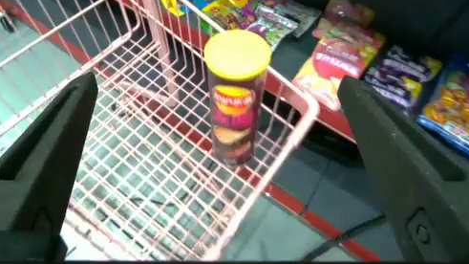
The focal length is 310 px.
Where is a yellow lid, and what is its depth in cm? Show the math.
Pixel: (238, 51)
Edge pixels: (204, 55), (270, 55)
Size in pixels = 270 - 204 = 66 px
Actual size ≈ 6.8 cm
Depth = focal length × actual size / size in pixels = 310 × 6.8 / 66 = 31.9 cm
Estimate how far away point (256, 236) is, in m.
0.979
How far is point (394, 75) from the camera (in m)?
0.687
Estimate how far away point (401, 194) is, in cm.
8.5
